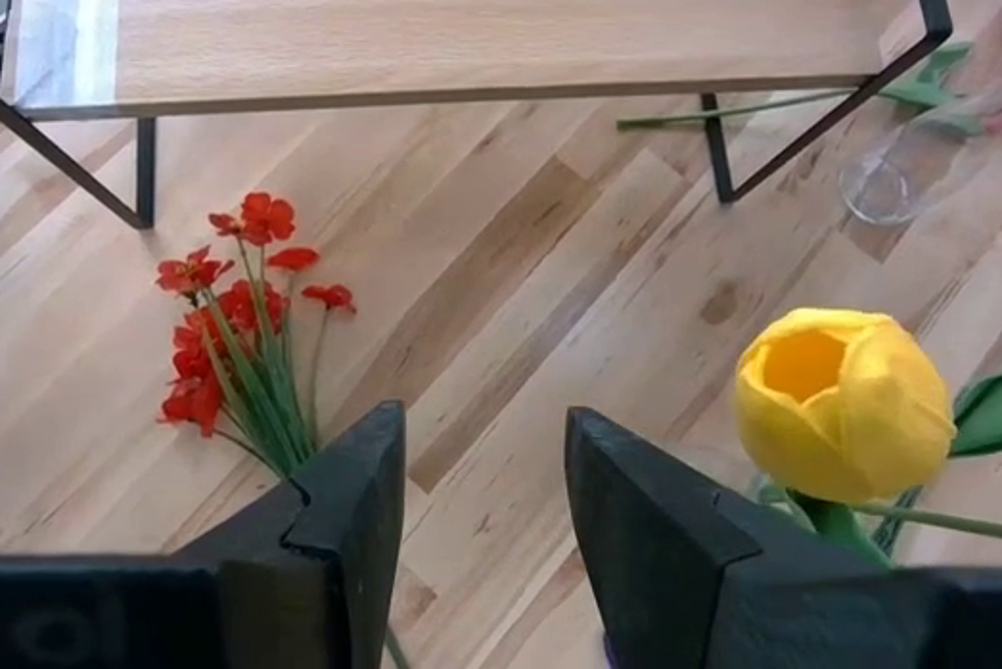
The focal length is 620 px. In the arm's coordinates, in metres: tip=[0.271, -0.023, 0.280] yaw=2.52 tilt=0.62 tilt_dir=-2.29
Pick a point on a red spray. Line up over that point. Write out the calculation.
Red spray: pixel (246, 315)
Where the gripper would land: (421, 480)
Error right in the image ≈ -0.108 m
Error up in the image ≈ 0.095 m
Image right, in the arm's axes = (cos(yaw), sin(yaw)) = (cos(2.52), sin(2.52)) = (-0.813, 0.582)
Image up, in the arm's axes = (-sin(yaw), cos(yaw)) = (-0.582, -0.813)
Move = error right × image right + error up × image up = -0.108 × (-0.813, 0.582) + 0.095 × (-0.582, -0.813) = (0.033, -0.140) m
New position = tip + move = (0.271, -0.023) + (0.033, -0.140) = (0.304, -0.163) m
Distance to move = √(0.033² + (-0.140)²) = 0.144 m
Lined up before the move (within 0.02 m)? 0.144 ≥ 0.02, so no
